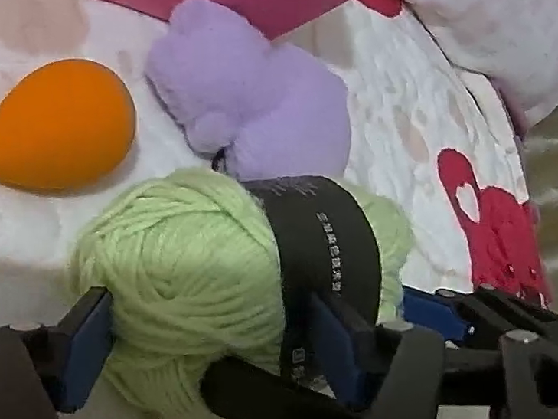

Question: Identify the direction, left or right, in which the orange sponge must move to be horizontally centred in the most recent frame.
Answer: right

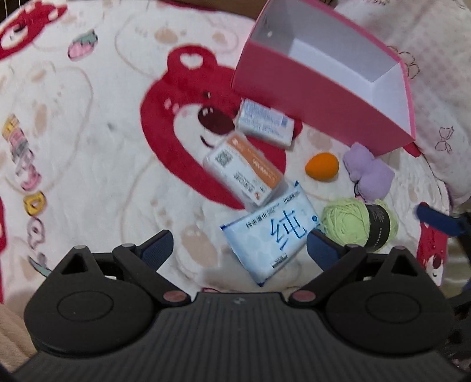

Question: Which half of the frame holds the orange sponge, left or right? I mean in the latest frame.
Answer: right

